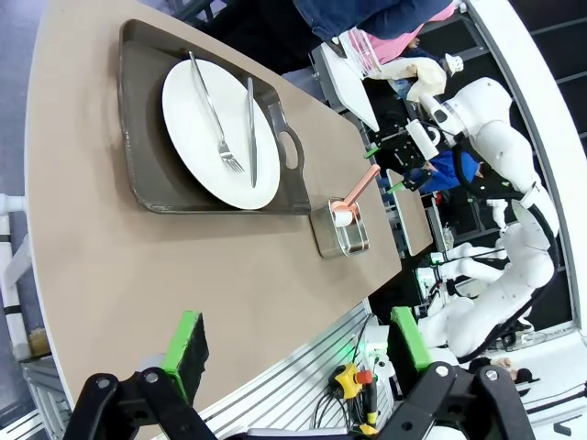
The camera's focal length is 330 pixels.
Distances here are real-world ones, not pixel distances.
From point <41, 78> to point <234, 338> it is 38.8 centimeters.
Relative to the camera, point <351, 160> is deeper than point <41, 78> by 80.6 centimeters.
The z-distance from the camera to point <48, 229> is 24.4 centimeters.
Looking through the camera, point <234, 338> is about 40.7 centimeters away.
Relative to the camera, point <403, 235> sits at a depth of 207.5 centimeters.
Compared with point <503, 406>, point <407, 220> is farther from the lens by 212.4 centimeters.
